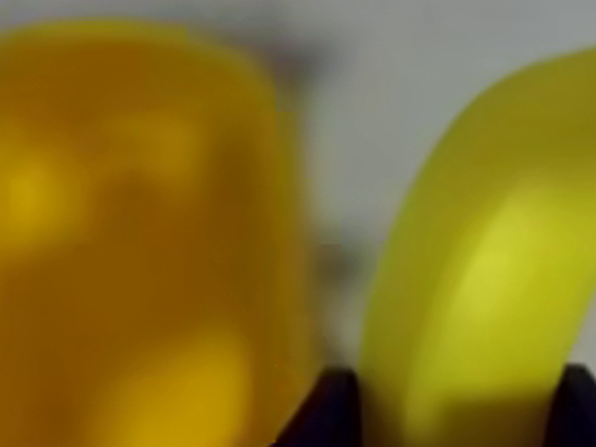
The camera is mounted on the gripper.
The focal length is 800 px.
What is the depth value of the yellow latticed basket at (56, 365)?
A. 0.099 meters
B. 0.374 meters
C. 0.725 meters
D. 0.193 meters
B. 0.374 meters
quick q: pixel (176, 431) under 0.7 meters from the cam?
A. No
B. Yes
B. Yes
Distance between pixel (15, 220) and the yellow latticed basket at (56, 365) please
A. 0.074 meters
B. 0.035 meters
A. 0.074 meters
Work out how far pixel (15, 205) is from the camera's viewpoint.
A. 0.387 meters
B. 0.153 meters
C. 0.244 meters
A. 0.387 meters
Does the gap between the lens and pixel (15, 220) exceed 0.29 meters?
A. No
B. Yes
B. Yes
